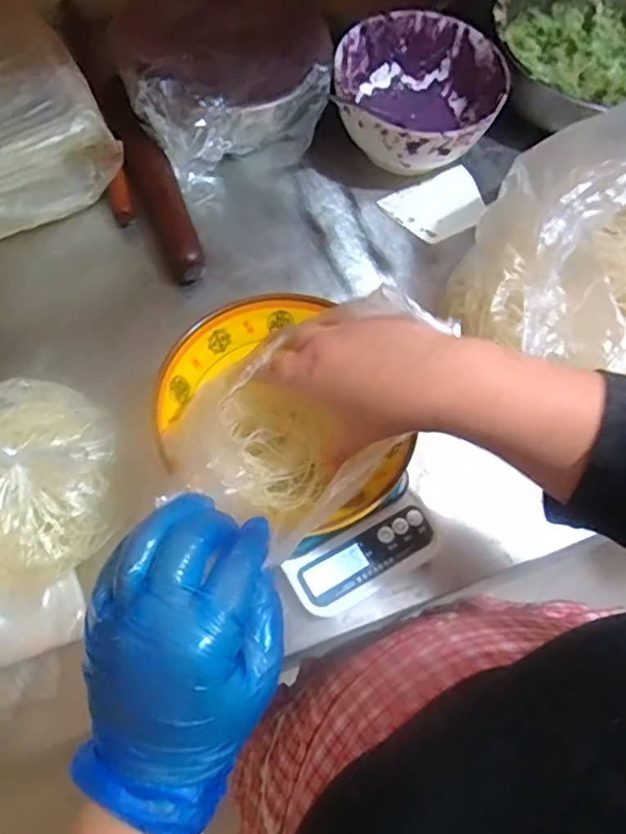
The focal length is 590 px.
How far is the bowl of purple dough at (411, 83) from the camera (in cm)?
64.1
